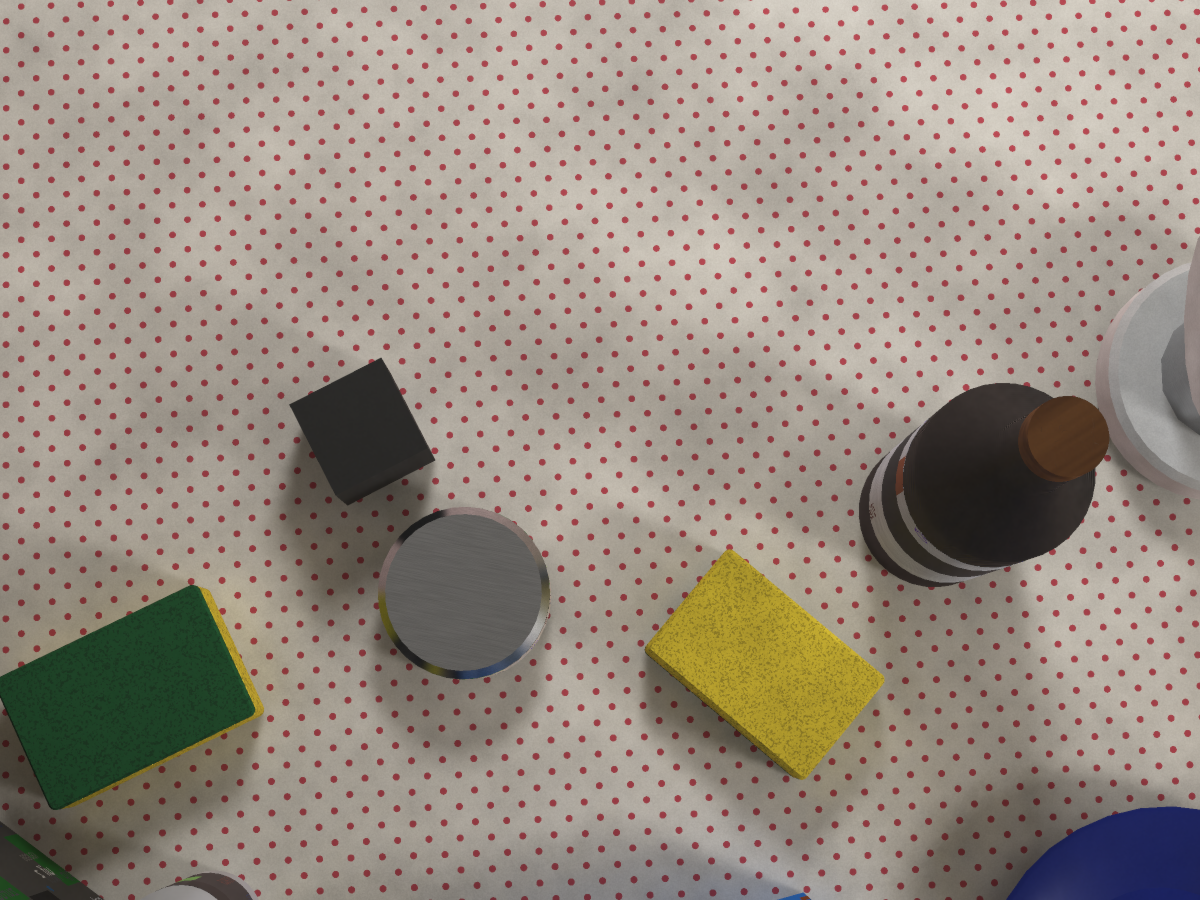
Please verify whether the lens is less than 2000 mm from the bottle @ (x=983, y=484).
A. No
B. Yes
B. Yes
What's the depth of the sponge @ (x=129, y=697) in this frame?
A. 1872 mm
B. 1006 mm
B. 1006 mm
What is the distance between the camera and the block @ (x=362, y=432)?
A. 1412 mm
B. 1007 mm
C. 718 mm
B. 1007 mm
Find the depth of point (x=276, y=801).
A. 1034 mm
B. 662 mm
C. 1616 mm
A. 1034 mm
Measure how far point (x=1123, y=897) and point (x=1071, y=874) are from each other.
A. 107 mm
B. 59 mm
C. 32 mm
C. 32 mm
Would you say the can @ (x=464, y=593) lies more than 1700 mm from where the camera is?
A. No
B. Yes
A. No
